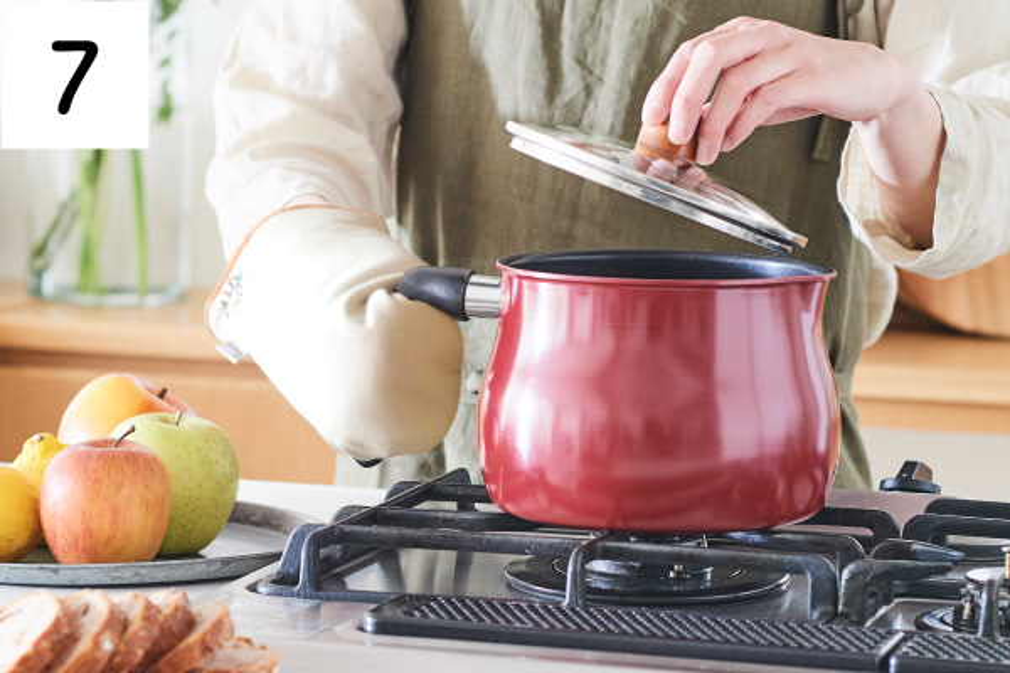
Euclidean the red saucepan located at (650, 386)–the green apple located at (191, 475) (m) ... 0.32
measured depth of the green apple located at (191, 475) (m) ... 1.22
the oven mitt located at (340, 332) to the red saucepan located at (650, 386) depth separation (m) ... 0.17
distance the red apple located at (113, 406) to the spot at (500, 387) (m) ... 0.35
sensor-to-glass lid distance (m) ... 1.06
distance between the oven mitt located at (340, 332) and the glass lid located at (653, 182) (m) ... 0.22
